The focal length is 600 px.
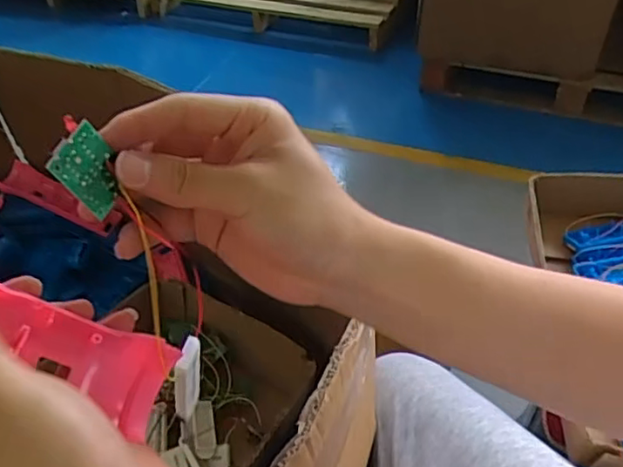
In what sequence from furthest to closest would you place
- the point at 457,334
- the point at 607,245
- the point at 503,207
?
the point at 503,207 > the point at 607,245 > the point at 457,334

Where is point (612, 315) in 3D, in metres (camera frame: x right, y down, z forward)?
(0.158, 0.043, 0.318)

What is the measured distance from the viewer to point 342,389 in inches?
14.25

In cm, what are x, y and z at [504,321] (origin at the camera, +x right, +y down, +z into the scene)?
(9.5, 4.3, 29.7)

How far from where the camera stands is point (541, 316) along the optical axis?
0.30 m

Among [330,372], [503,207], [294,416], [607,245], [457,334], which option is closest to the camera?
[457,334]

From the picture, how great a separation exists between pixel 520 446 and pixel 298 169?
38.7cm

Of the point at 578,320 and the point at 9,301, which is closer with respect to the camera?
the point at 9,301

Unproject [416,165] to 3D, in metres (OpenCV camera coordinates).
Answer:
(0.327, -0.211, 1.889)

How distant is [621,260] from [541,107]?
1.42 meters

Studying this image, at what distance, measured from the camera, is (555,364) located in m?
0.30

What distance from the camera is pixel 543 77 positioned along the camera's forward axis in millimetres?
2058

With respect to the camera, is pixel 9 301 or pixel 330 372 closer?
pixel 9 301

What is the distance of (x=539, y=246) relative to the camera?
0.77 m

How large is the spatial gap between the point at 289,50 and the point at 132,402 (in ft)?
8.83

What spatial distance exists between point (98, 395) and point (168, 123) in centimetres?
12.5

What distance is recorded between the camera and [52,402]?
0.20m

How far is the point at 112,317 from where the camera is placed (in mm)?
275

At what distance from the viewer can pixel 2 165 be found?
826mm

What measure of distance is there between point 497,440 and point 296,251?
367 millimetres

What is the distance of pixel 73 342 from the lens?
0.27m

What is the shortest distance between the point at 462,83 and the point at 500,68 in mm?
140

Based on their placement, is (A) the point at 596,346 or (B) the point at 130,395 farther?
(A) the point at 596,346
